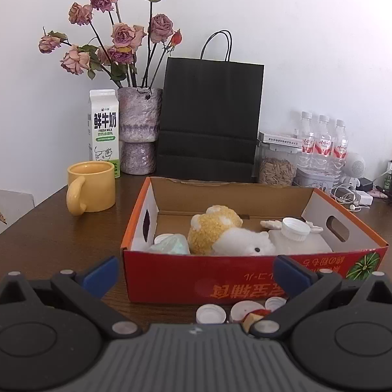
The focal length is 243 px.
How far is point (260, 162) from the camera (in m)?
0.638
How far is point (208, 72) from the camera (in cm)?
55.8
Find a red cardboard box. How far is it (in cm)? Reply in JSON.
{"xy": [250, 277], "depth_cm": 23.0}
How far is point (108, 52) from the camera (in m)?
0.456
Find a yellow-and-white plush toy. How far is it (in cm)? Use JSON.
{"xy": [224, 232], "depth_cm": 29.9}
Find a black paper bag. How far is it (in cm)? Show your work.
Location: (211, 124)
Opposite edges: (159, 116), (258, 124)
Size in the image = sqrt((258 - 159)^2 + (124 - 116)^2) = 99 px
True size: about 25.4 cm
Distance = focal length * true size / size in the image = 243 * 25.4 / 99 = 62.3 cm
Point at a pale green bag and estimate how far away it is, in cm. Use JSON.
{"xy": [172, 245], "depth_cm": 24.0}
